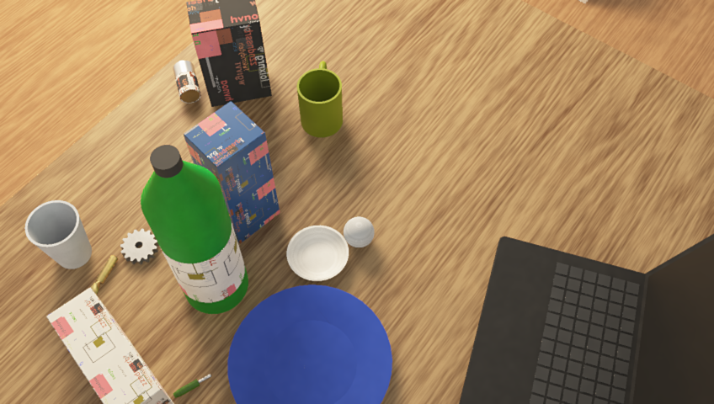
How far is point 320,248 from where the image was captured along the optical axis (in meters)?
1.040

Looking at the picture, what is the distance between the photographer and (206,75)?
3.627 ft

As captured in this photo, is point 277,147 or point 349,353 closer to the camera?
point 349,353

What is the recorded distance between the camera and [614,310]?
3.222 ft

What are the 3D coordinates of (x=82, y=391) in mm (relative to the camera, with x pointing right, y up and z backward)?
(-347, -240, -943)

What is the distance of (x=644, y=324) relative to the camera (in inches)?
37.77

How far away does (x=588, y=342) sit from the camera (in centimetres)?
96.0

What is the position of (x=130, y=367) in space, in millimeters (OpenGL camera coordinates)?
(-262, -191, -861)

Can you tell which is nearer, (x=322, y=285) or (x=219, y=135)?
(x=219, y=135)

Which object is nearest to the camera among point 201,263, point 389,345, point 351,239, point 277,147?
point 201,263

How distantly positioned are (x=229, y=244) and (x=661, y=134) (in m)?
0.687

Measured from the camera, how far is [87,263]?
3.390 ft

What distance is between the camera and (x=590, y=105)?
117.0cm

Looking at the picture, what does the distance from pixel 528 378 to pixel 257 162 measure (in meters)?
0.436

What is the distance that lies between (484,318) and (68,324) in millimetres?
519

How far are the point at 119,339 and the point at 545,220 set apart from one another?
1.957 ft

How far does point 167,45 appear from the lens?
2.165 m
